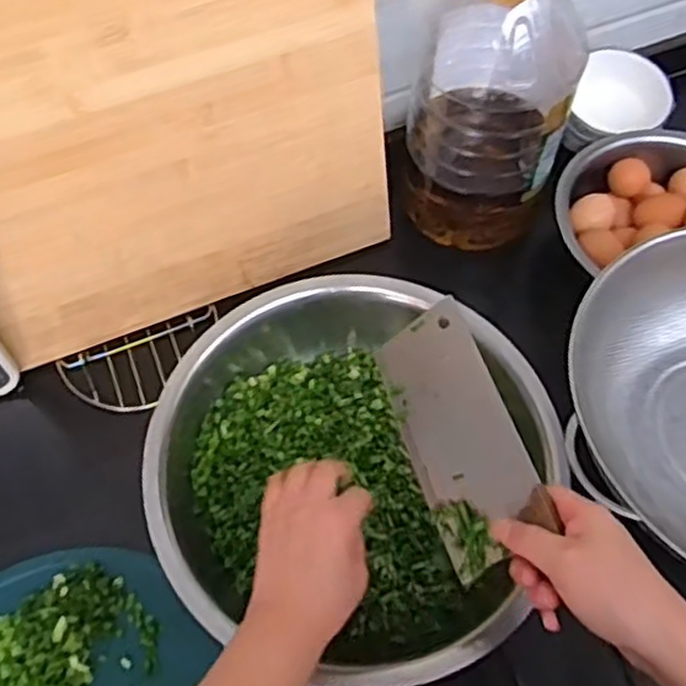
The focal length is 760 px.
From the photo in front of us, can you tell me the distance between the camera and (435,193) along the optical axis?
819mm

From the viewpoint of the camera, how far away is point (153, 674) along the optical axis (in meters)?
0.65

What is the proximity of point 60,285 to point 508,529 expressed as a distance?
0.47m

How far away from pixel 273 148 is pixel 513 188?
25.5 cm

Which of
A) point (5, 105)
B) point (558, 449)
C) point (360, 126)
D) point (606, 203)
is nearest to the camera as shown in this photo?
point (5, 105)

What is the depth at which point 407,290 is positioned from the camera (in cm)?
72.1

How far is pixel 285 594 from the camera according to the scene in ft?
1.66

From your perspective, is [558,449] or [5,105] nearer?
[5,105]

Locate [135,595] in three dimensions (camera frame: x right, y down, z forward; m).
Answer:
(-0.182, 0.217, 0.681)

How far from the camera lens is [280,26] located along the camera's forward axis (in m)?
0.62

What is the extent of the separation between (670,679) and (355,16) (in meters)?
0.53

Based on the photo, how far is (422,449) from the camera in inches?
22.57

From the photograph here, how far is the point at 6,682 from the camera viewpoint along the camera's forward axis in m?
0.64

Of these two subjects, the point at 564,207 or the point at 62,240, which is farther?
the point at 564,207

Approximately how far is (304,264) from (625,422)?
0.37m

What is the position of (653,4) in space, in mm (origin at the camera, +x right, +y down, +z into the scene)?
(365, -402, 883)

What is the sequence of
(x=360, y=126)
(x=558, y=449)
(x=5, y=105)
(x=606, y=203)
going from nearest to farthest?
(x=5, y=105) < (x=558, y=449) < (x=360, y=126) < (x=606, y=203)

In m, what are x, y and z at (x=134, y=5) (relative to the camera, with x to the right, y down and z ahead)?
(-0.163, -0.263, 0.556)

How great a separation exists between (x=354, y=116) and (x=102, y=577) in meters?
0.48

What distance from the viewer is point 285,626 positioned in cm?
49.0

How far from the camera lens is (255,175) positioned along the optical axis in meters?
0.73

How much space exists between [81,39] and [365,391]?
0.39m

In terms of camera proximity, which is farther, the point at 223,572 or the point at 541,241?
the point at 541,241
